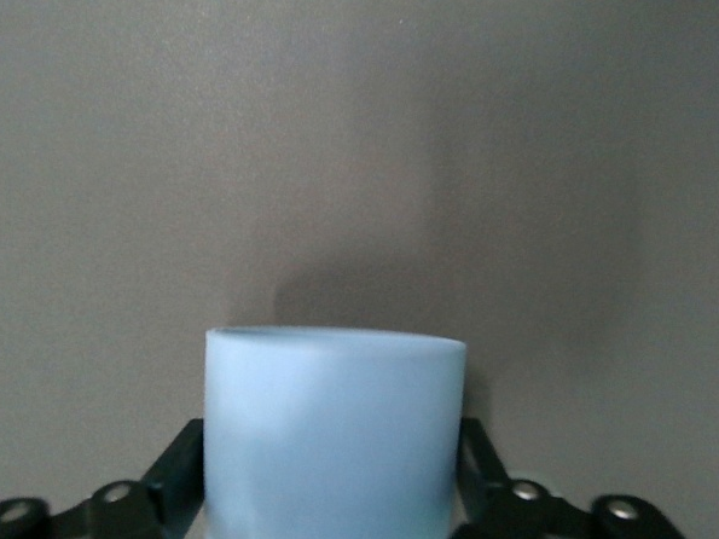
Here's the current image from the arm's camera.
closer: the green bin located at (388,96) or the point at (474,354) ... not found
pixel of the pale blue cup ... (335,442)
